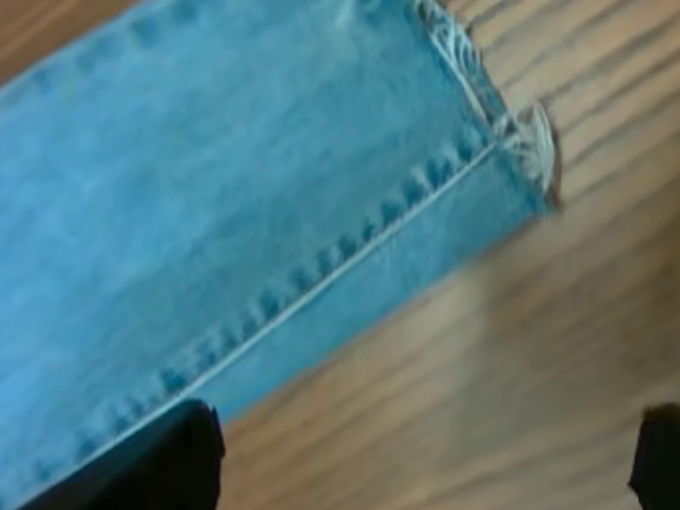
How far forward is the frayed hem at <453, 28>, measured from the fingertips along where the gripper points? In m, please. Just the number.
0.128

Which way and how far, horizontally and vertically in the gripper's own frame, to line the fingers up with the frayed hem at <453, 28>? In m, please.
0.007 to the right, 0.038 up

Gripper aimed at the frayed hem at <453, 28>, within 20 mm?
No.

